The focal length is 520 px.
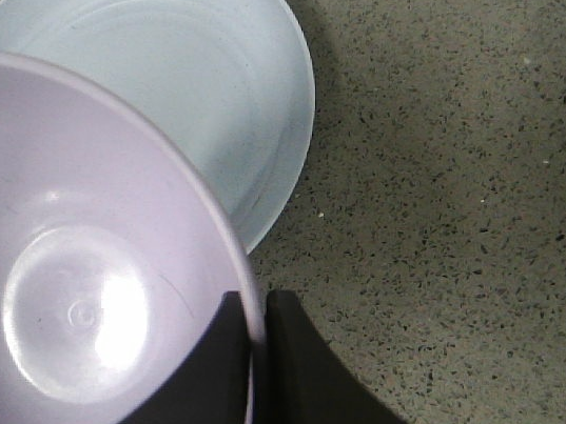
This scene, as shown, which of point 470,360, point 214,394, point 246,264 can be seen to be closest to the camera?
point 214,394

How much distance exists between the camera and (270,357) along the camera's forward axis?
0.10m

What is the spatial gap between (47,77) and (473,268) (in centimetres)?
19.6

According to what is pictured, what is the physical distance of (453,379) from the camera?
23.3 centimetres

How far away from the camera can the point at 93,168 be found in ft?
0.47

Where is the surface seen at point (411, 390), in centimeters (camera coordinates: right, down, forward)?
(5.6, 7.8, 23.5)

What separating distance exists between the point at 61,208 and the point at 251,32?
0.16 metres

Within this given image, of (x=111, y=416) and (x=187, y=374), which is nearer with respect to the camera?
(x=187, y=374)

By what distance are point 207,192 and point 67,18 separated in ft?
0.81

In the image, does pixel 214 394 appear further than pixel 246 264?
No

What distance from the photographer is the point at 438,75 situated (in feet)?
0.89

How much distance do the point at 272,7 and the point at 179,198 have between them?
171 mm

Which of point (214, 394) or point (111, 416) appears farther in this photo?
point (111, 416)

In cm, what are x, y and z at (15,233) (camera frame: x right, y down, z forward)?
(-8.0, 0.6, 15.4)

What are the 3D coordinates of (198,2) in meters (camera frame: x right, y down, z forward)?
(-0.046, -0.115, 0.284)

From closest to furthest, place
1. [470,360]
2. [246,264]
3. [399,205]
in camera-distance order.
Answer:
[246,264], [470,360], [399,205]

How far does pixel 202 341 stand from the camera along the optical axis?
0.09 metres

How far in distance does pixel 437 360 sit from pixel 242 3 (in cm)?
20.2

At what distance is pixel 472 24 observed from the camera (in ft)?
0.91

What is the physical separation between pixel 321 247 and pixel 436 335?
0.211 ft

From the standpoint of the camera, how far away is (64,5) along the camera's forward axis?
309 millimetres

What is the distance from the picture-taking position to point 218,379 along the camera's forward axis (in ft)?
0.26

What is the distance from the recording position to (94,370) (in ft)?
0.50
